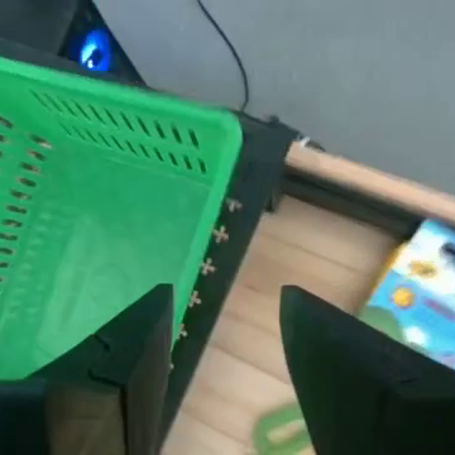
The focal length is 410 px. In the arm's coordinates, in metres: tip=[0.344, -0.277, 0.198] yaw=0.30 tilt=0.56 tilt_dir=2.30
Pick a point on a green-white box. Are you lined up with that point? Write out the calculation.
Green-white box: at (441, 293)
Where the gripper would land: (278, 292)
Error right in the picture ~ 0.107 m
Error up in the picture ~ 0.000 m
Picture right, in the arm's axes = (cos(yaw), sin(yaw)) = (cos(0.30), sin(0.30)) = (0.955, 0.296)
Picture up, in the arm's axes = (-sin(yaw), cos(yaw)) = (-0.296, 0.955)
Move = error right * picture right + error up * picture up = 0.107 * (0.955, 0.296) + 0.000 * (-0.296, 0.955) = (0.102, 0.032) m
New position = tip + move = (0.344, -0.277) + (0.102, 0.032) = (0.446, -0.245) m
Distance to move = sqrt(0.102**2 + 0.032**2) = 0.107 m
Lined up (within 0.02 m)? 0.107 >= 0.02, so no
